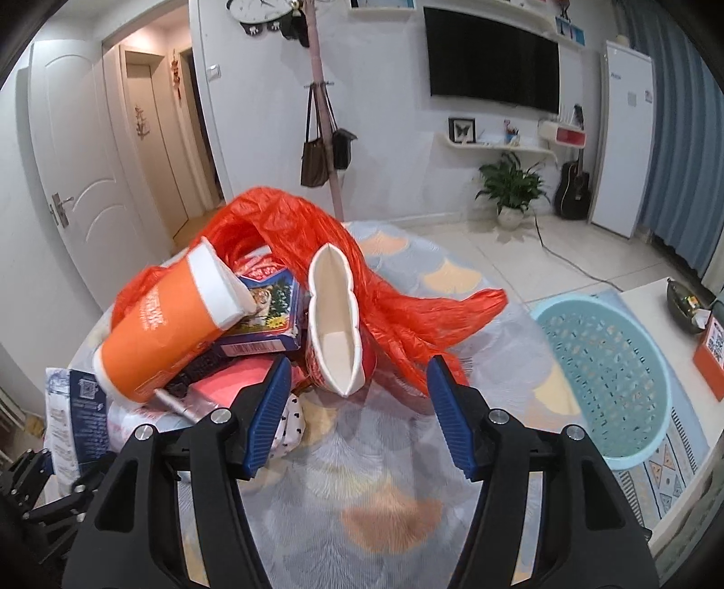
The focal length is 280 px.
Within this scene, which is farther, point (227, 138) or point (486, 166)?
point (486, 166)

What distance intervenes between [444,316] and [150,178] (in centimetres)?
313.9

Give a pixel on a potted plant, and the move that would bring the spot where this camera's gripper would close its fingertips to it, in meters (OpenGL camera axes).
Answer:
(512, 188), offset (0.999, 0.747, -1.446)

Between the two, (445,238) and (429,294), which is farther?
(445,238)

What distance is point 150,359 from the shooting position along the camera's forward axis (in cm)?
11.8

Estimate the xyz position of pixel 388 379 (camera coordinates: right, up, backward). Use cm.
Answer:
(1.8, -6.1, -19.3)

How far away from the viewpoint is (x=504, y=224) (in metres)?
1.783

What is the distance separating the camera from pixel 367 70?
48.99 inches

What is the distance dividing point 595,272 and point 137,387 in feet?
6.946

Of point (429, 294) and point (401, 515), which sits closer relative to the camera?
point (401, 515)

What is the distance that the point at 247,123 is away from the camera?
1350mm

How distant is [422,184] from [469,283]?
170.5cm

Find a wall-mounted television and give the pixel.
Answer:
[493, 68]

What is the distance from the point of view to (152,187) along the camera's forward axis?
2.094 meters

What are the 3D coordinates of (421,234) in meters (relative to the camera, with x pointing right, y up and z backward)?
(0.401, 0.414, -1.836)

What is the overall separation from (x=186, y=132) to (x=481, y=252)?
3.253m

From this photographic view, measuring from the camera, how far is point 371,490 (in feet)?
0.443

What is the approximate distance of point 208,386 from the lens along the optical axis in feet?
0.467

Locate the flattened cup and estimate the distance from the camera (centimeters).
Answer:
(337, 322), 13.5 centimeters

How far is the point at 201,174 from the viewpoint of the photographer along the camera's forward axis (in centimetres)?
266.6
